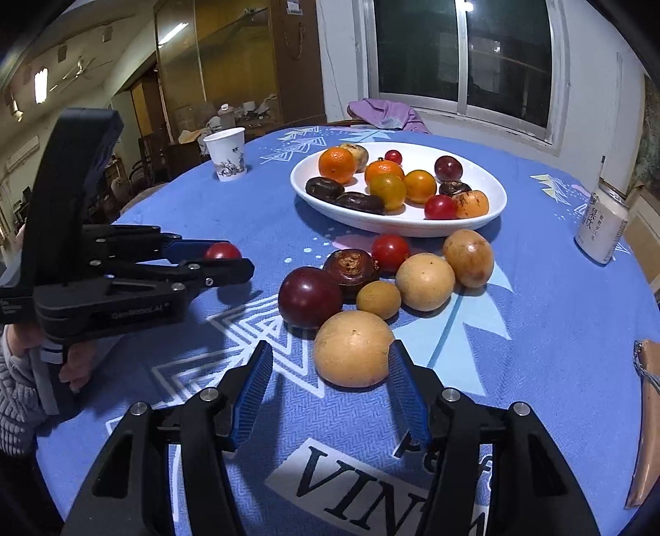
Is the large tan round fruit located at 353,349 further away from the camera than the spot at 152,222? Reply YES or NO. NO
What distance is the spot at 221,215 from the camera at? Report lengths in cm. roughly 29.3 centimeters
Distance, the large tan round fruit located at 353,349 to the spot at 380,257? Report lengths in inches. roughly 3.4 inches
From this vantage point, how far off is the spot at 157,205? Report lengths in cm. roughly 34.7 centimeters
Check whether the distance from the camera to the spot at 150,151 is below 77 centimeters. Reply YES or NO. NO
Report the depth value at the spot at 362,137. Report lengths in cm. roughly 50.7 centimeters
